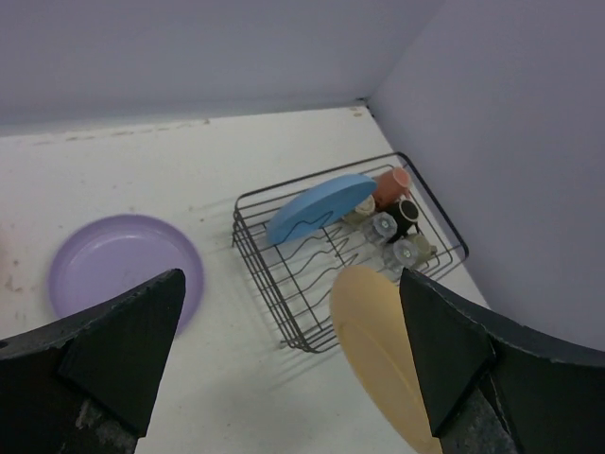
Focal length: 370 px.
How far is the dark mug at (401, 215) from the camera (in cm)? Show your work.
True size ≈ 6.4 cm
Edge pixels: (400, 201), (403, 235)
Apparent size = sqrt((403 - 400)^2 + (235 - 201)^2) = 34 px
Depth = focal length * true size / apparent size = 370 * 6.4 / 34 = 69.6 cm
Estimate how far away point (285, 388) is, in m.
0.549
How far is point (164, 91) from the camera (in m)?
0.644
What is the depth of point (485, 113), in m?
0.780
